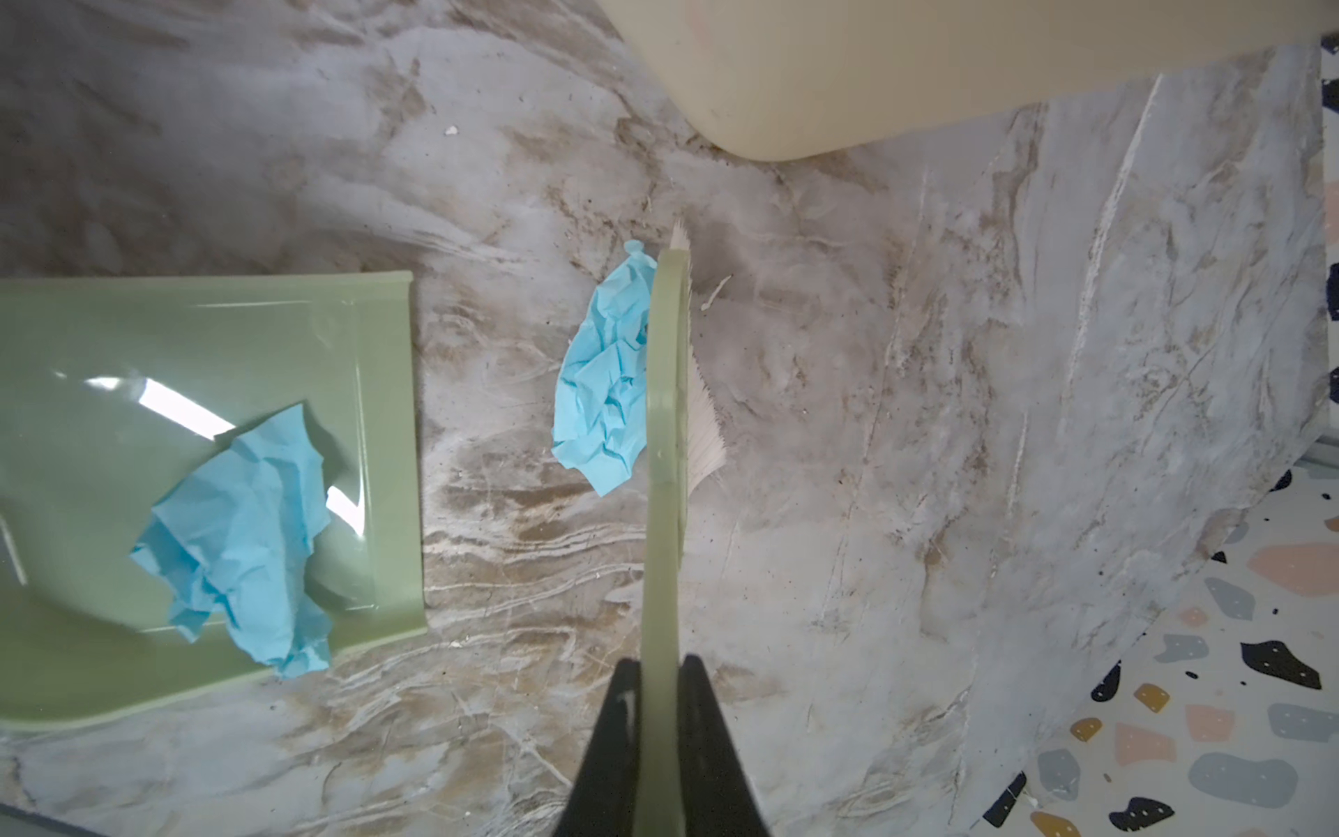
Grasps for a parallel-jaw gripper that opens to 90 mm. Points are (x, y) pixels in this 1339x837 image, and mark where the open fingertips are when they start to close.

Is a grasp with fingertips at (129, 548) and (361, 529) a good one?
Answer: Yes

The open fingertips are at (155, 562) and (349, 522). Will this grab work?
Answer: Yes

